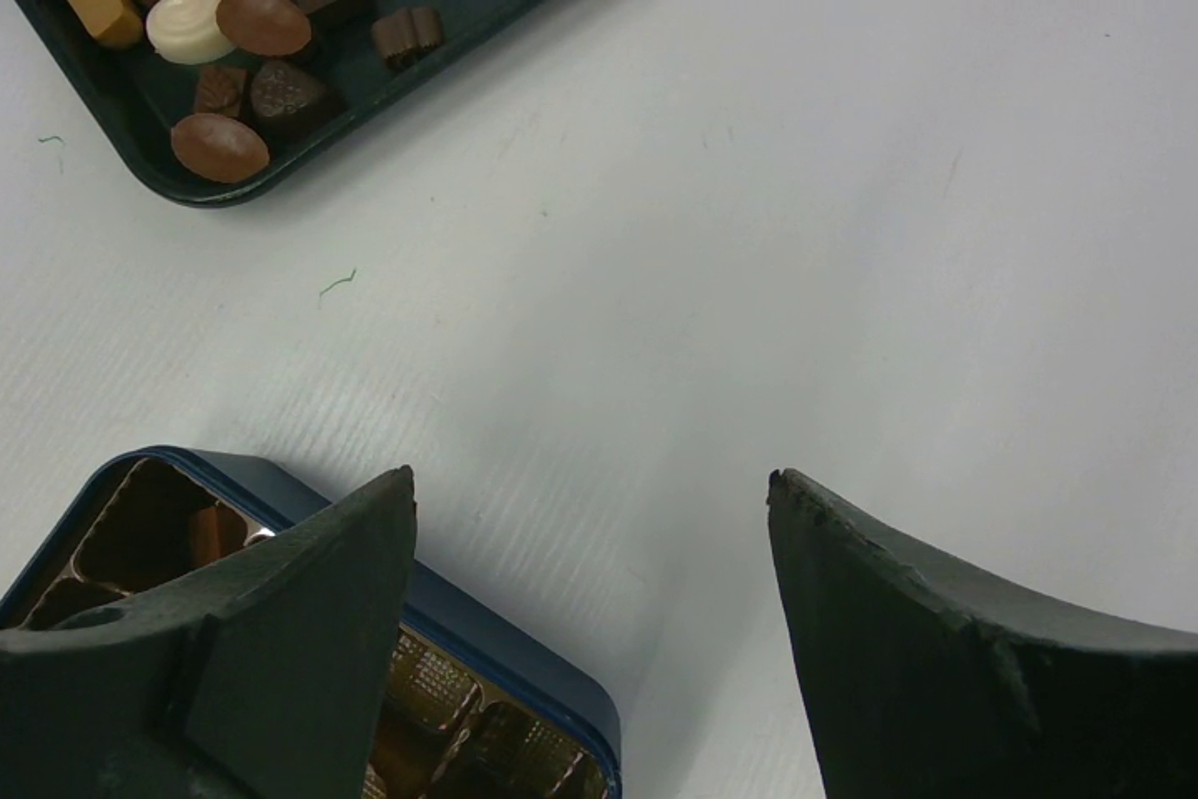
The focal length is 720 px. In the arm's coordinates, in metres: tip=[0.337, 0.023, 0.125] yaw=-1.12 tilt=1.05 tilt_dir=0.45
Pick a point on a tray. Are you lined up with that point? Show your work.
Tray: at (132, 87)
Where the gripper would land, going straight down: (595, 499)
Offset right in the picture ≈ -0.185 m
Offset up in the picture ≈ 0.163 m
Picture right, in the arm's axes = (cos(yaw), sin(yaw)) = (cos(-1.12), sin(-1.12)) = (0.436, -0.900)
Picture up, in the arm's axes = (-sin(yaw), cos(yaw)) = (0.900, 0.436)
Move = offset right * picture right + offset up * picture up = -0.185 * (0.436, -0.900) + 0.163 * (0.900, 0.436) = (0.066, 0.238) m
Goal = tip + move = (0.337, 0.023) + (0.066, 0.238) = (0.403, 0.261) m
Distance to move = sqrt(0.066^2 + 0.238^2) = 0.247 m
Lined up (within 0.02 m)? 0.247 >= 0.02, so no
